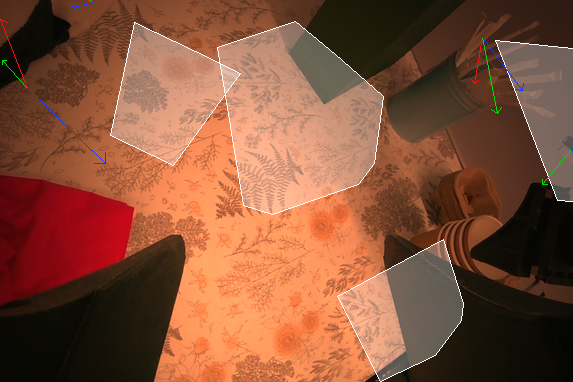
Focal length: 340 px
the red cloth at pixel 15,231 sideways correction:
Left by 28.3 centimetres.
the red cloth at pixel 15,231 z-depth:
35.0 centimetres.
